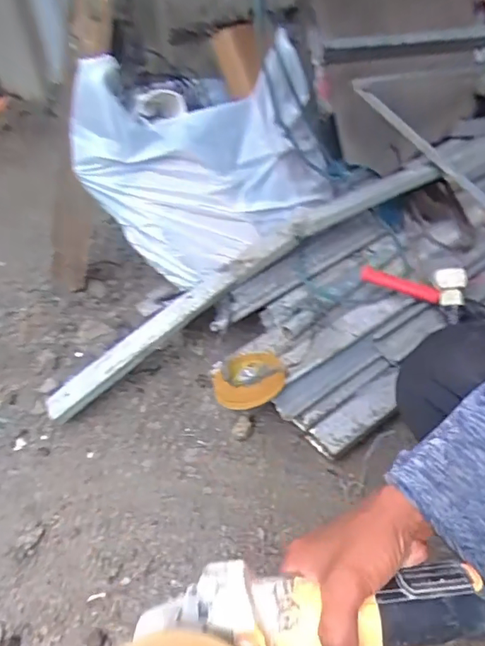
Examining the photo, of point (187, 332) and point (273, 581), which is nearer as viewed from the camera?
point (273, 581)

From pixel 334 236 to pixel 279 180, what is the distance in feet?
0.497

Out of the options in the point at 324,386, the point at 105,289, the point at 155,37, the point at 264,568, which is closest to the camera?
the point at 264,568

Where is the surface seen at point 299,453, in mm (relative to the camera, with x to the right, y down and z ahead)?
(84, 194, 744)

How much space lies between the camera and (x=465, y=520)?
0.405m

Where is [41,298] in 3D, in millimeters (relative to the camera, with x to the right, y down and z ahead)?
(-415, -50, 1038)

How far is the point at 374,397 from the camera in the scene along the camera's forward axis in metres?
0.734

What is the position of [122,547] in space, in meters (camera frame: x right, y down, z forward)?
(-0.160, 0.300, 0.673)

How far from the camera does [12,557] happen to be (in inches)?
26.51

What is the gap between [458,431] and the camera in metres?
0.392

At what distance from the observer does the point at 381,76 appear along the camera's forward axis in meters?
0.891

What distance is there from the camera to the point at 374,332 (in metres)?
0.775

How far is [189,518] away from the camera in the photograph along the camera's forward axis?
27.27 inches

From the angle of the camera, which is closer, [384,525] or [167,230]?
[384,525]

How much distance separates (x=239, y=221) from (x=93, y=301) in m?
0.371

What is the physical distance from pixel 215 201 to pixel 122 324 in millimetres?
314

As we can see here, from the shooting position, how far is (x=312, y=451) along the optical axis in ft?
2.419

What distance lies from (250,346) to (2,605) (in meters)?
0.483

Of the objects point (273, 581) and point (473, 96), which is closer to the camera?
point (273, 581)

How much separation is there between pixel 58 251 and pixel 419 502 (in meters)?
0.852

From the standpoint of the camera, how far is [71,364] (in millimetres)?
915

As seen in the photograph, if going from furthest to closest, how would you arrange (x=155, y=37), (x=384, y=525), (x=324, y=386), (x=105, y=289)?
(x=105, y=289), (x=155, y=37), (x=324, y=386), (x=384, y=525)

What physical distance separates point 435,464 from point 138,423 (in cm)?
54.4
